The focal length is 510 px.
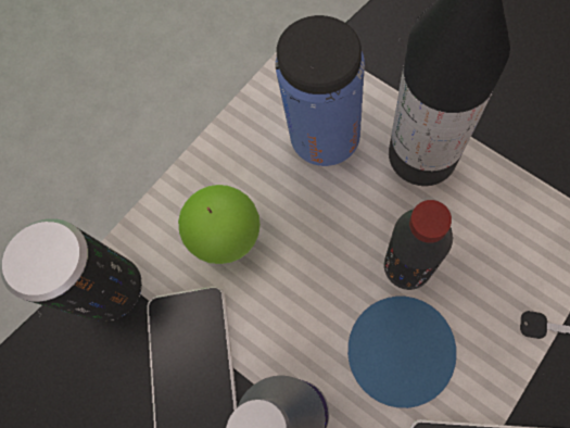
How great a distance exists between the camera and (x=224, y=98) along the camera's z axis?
5.426 ft

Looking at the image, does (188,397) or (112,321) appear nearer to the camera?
(188,397)

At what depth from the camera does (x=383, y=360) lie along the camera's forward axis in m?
0.474

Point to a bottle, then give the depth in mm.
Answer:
[270, 424], 256 mm

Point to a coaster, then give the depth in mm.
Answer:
(402, 352), 475 mm

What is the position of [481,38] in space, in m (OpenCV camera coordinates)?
(0.132, -0.118, 0.330)

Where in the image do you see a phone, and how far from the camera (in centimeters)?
(190, 375), 48.7 centimeters

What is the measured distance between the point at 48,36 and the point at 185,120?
0.568 m

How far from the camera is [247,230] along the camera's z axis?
1.574 ft

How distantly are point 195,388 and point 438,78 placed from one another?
0.344 meters

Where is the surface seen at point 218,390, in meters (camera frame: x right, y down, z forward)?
(-0.060, 0.162, 0.480)

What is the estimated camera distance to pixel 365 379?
47.1 centimetres

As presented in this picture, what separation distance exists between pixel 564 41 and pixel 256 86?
366 millimetres

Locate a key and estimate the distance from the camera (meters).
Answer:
(539, 325), 0.468 meters

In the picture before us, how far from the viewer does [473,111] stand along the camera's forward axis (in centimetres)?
39.5

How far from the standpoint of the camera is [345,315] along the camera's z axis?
0.496m

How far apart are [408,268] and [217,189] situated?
0.191 m

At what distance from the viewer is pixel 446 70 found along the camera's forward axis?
352 mm

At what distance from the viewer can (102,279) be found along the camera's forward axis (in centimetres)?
44.7

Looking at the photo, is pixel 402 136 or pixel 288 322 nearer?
pixel 402 136
